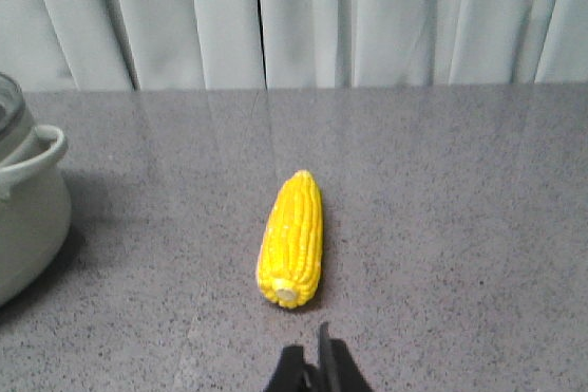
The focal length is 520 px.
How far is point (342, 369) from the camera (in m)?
0.099
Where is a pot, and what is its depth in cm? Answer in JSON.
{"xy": [19, 192], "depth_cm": 39.8}
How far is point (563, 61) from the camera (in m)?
0.734
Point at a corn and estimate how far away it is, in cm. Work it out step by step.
Location: (289, 259)
Edge pixels: (264, 237), (320, 240)
Apparent size = √((320 - 264)² + (240 - 237)²) = 56 px
Actual size ≈ 4.8 cm
Distance = focal length · actual size / apparent size = 520 · 4.8 / 56 = 44.6 cm
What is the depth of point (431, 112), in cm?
69.2
